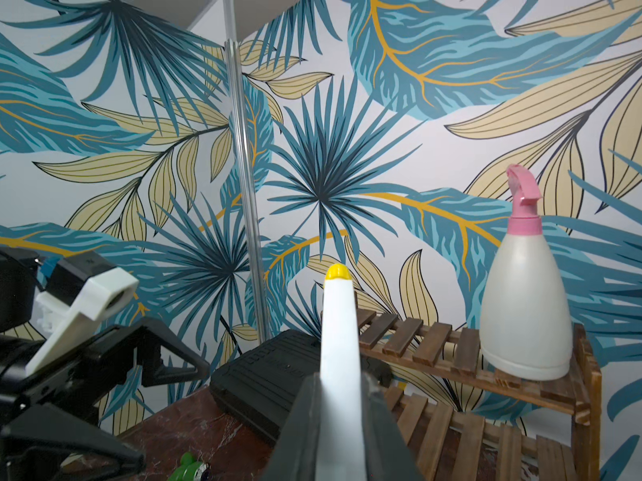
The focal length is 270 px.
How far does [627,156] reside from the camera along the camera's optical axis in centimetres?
35.5

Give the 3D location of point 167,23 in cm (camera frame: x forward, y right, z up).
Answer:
(74.3, -40.7, 54.2)

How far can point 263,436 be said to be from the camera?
559 millimetres

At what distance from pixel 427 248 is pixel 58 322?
0.556m

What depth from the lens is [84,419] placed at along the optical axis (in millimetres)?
247

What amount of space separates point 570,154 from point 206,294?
35.93 inches

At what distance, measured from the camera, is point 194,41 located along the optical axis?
0.798 metres

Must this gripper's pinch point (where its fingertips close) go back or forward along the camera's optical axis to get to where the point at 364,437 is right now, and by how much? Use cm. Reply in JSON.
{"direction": "back", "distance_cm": 2.0}

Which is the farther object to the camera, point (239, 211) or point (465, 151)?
point (239, 211)

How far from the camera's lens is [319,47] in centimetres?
67.9

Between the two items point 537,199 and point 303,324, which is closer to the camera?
point 537,199

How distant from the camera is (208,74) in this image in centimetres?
83.1

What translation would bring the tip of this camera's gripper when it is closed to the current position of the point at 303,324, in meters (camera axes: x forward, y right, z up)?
(0.768, -0.057, -0.197)

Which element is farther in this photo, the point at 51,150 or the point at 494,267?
the point at 51,150

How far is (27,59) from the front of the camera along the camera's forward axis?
0.566 m

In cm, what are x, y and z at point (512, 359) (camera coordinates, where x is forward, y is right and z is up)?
(26.2, 19.5, -11.3)

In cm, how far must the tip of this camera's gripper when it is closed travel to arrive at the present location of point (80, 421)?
21.2

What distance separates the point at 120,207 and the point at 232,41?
57.6 cm

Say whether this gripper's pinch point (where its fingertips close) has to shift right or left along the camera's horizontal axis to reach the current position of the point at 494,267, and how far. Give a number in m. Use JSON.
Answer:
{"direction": "right", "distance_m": 0.182}

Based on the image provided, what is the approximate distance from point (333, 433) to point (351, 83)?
2.269 feet

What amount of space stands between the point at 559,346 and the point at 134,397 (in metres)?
0.894

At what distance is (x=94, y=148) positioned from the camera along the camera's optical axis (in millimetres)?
644

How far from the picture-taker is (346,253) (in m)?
0.715

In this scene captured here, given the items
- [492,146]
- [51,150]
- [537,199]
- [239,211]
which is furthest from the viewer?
[239,211]

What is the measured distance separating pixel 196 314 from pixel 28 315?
601 millimetres

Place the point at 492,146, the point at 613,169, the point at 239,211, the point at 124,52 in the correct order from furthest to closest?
the point at 239,211, the point at 124,52, the point at 492,146, the point at 613,169

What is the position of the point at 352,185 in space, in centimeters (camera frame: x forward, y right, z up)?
(67.5, 8.2, 13.0)
